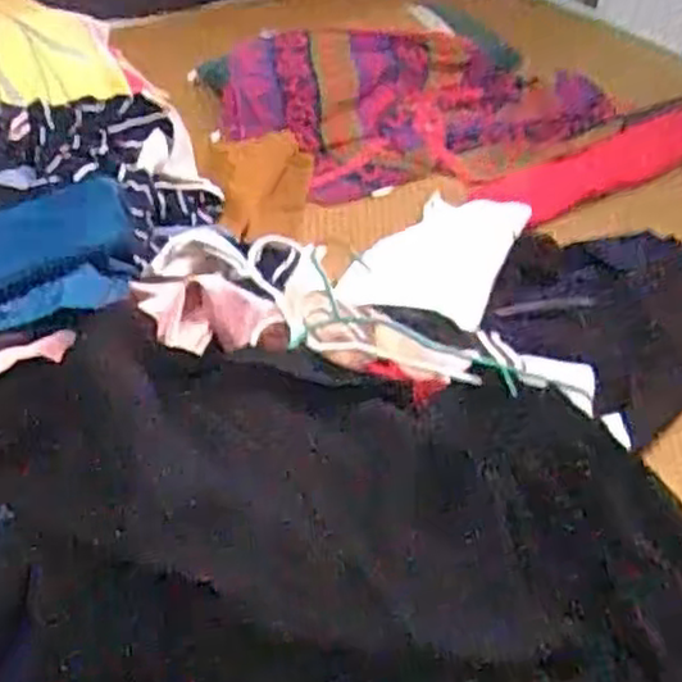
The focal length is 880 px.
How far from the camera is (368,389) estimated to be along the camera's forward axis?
630 millimetres

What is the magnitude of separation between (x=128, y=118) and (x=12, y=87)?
19.7 centimetres

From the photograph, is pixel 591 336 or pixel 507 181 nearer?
pixel 591 336

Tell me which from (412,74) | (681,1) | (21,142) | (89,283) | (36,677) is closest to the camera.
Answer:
(36,677)

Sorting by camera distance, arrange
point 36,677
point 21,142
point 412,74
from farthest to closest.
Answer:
point 412,74 > point 21,142 > point 36,677

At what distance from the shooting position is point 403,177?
1259 mm

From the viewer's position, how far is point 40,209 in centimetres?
70.9

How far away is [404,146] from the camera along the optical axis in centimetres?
128.1

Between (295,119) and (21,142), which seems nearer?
(21,142)

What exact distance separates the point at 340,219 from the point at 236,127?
264 mm

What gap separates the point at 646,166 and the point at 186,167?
26.25 inches

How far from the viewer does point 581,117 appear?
1395mm

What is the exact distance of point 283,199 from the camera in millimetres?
1192

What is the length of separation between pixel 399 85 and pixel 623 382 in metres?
0.645

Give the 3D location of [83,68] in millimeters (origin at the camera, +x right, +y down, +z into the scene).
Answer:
(-367, -389, 1231)

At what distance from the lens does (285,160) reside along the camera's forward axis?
1221mm

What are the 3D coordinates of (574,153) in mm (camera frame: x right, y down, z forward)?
(342, -276, 1319)

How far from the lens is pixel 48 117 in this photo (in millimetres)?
1024

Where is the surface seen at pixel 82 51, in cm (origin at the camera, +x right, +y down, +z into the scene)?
(-36.9, -41.4, 123.3)

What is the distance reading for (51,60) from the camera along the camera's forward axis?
3.959 feet

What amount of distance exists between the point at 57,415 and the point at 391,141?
2.746 ft

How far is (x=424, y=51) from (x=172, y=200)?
0.596 meters

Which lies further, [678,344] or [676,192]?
[676,192]
